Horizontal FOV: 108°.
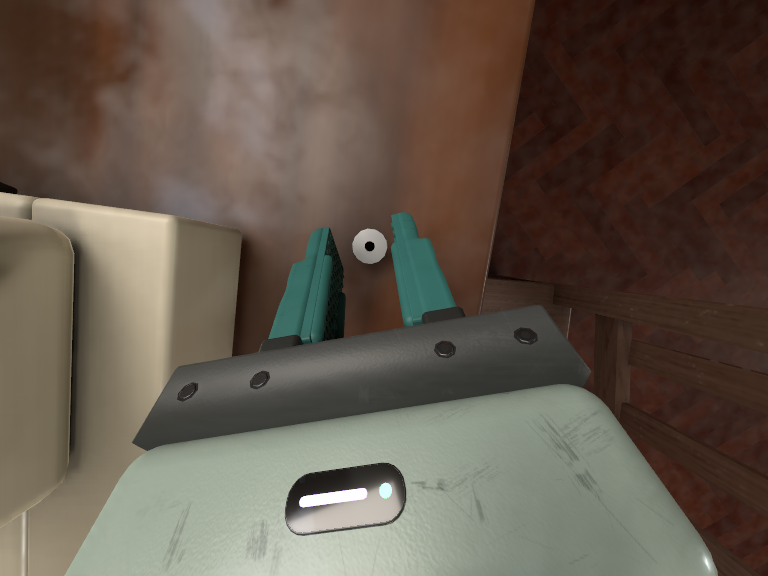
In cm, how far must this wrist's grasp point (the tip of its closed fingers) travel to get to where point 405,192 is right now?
4.6

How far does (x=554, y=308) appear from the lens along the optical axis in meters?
0.47

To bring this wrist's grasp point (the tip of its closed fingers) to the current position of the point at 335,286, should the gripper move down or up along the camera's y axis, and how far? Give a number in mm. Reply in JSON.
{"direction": "down", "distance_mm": 24}

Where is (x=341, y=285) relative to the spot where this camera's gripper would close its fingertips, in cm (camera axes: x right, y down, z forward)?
(-1.2, 2.3, -0.6)

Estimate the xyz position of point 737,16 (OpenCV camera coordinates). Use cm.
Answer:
(104.9, -80.6, 82.3)

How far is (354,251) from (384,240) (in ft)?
0.06

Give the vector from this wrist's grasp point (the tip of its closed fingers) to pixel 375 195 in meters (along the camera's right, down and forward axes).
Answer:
(0.005, -0.033, 0.020)

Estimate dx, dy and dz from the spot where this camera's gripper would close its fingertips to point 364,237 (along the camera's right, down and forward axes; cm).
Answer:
(-0.2, -0.5, 1.1)

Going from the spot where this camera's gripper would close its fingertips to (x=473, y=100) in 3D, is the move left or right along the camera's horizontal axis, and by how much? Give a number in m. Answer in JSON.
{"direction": "right", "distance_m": 0.063}

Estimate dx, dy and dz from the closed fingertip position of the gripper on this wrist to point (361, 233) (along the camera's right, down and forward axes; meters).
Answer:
(-0.003, -0.008, 0.011)

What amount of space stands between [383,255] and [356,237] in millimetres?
19

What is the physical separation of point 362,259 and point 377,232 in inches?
0.71

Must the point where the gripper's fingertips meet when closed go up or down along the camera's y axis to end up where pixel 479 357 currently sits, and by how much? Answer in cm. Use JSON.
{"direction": "down", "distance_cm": 3.9}

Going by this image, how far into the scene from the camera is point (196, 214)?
6.96 inches

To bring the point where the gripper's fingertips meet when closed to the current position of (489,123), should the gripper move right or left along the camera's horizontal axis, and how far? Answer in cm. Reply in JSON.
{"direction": "right", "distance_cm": 7.3}

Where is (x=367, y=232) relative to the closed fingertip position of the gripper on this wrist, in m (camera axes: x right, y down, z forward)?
(0.000, -0.008, 0.011)

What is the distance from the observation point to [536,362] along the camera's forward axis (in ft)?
0.18

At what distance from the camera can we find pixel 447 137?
0.17 metres

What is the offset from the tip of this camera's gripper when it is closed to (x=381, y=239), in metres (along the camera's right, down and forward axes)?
(0.008, -0.004, 0.011)

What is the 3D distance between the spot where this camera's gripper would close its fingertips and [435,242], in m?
0.05
